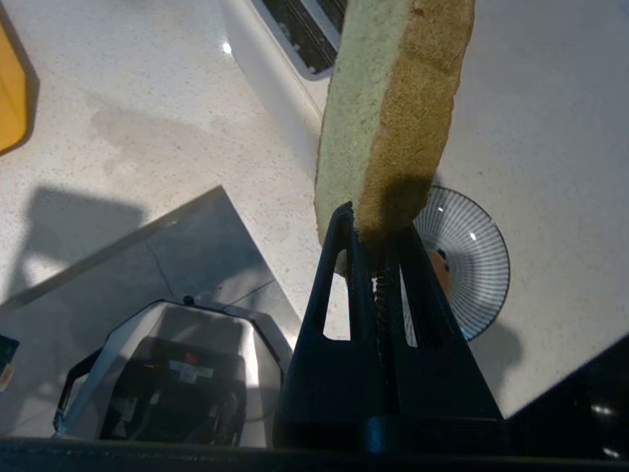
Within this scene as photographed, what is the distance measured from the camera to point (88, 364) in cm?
118.9

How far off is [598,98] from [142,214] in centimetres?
57.3

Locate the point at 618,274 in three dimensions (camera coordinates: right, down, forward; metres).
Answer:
(0.354, 0.045, 0.478)

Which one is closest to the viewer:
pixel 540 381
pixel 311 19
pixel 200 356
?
pixel 311 19

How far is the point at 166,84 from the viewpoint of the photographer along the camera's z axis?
517 millimetres

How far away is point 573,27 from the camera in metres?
0.543

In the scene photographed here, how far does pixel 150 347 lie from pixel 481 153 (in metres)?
0.954

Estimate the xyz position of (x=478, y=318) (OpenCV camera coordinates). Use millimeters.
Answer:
(159, 80, 403)

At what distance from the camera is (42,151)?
1.663ft

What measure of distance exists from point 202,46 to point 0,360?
121.4 cm

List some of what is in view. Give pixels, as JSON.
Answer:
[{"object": "pale green bread", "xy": [391, 111]}]

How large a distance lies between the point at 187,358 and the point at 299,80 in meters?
0.923

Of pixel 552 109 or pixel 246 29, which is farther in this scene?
pixel 552 109

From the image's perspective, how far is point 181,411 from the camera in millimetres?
1076

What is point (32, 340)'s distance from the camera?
1277 mm

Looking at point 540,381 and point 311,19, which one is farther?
point 540,381

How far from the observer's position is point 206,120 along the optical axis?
503 mm

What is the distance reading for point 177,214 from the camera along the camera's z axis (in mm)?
483
